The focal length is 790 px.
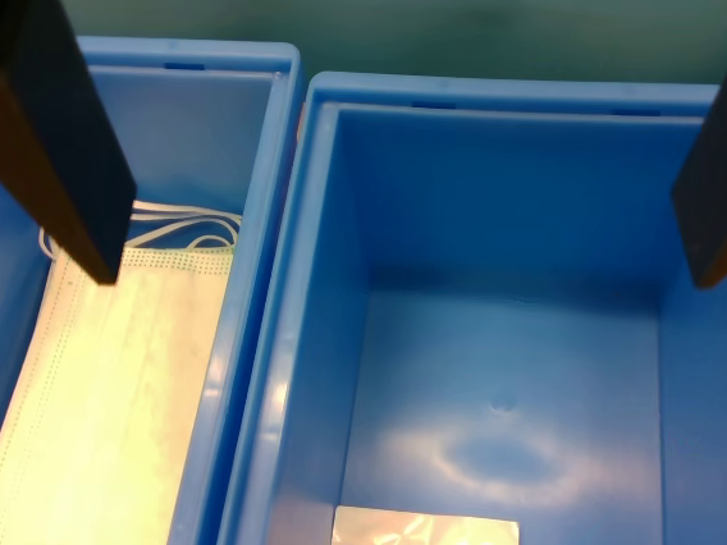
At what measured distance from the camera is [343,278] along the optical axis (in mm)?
297

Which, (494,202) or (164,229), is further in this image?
(164,229)

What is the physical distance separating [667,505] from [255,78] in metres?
0.222

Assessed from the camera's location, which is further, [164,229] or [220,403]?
[164,229]

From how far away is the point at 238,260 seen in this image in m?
0.244

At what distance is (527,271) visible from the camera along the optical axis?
1.179 ft

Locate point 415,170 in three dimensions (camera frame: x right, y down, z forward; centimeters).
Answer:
(1.9, -3.8, 29.3)

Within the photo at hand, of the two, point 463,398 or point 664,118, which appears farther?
point 463,398

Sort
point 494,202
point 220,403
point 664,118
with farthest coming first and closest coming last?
point 494,202 > point 664,118 > point 220,403

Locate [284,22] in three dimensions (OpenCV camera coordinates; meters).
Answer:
(-0.045, -0.145, 0.460)

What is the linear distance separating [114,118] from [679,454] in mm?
250

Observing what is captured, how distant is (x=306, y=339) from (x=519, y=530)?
12.8 centimetres

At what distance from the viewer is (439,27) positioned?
0.449 m

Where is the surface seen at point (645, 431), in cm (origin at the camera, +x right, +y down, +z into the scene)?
(11.5, 6.5, 32.3)

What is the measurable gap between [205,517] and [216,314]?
15.6cm

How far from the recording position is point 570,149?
270 mm

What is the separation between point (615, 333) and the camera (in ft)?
1.136

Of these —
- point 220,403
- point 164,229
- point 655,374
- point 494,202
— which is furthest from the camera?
point 164,229

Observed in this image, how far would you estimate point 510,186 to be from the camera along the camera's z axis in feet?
0.970

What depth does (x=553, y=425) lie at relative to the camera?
1.071ft

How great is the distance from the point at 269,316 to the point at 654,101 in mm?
138

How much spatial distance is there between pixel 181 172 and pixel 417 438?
15.1 centimetres

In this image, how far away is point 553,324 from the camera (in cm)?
35.1
